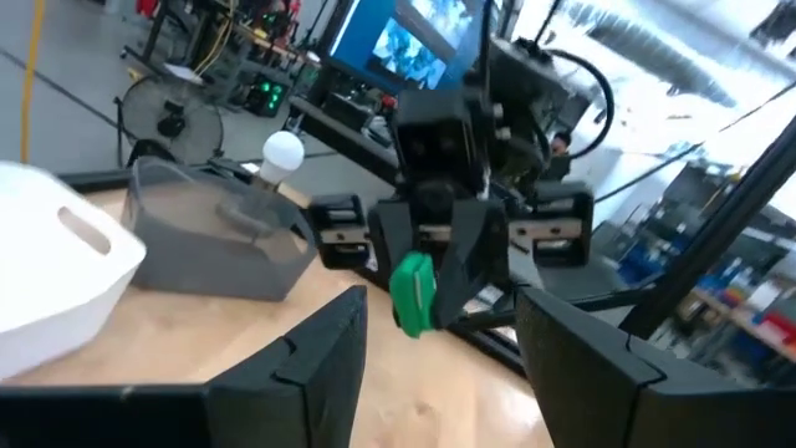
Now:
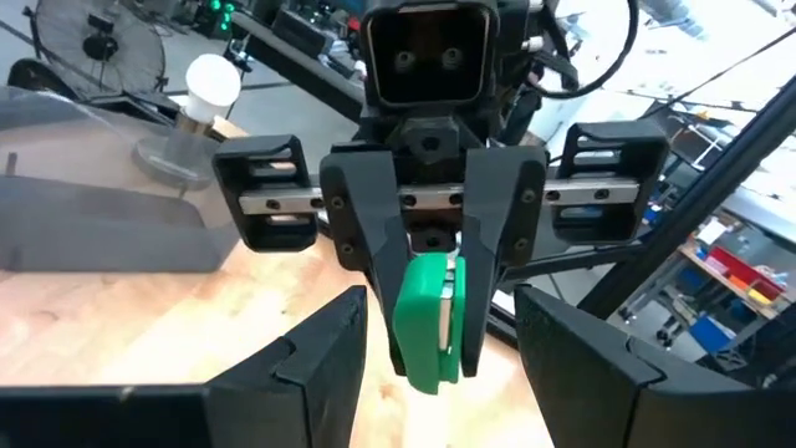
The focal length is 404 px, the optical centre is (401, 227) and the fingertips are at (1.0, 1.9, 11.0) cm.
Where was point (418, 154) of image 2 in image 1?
[427, 205]
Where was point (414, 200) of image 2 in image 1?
[428, 235]
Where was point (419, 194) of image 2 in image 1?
[431, 231]
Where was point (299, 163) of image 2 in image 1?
[358, 211]
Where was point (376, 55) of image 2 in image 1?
[401, 144]
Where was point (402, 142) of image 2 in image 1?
[417, 197]
